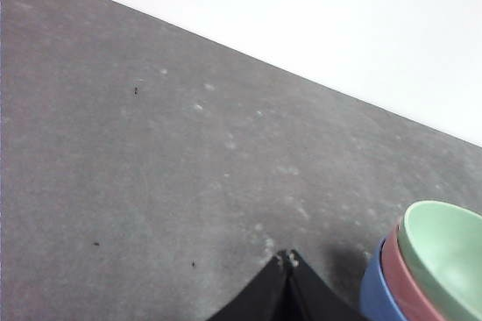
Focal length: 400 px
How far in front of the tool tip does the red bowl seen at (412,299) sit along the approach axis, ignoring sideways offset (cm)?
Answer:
11.0 centimetres
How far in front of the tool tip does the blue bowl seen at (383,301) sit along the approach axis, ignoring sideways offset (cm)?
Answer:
13.0 centimetres
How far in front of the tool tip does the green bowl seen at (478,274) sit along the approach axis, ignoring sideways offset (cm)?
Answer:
20.6 centimetres
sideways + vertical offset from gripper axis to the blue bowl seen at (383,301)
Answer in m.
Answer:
right by 0.071 metres and down by 0.113 metres
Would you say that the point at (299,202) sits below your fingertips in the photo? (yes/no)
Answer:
no
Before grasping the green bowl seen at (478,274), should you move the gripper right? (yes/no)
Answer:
yes
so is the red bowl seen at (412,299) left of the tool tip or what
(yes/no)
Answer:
no
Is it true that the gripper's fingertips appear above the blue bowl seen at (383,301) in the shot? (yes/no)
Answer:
yes
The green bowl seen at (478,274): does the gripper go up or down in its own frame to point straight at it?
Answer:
down
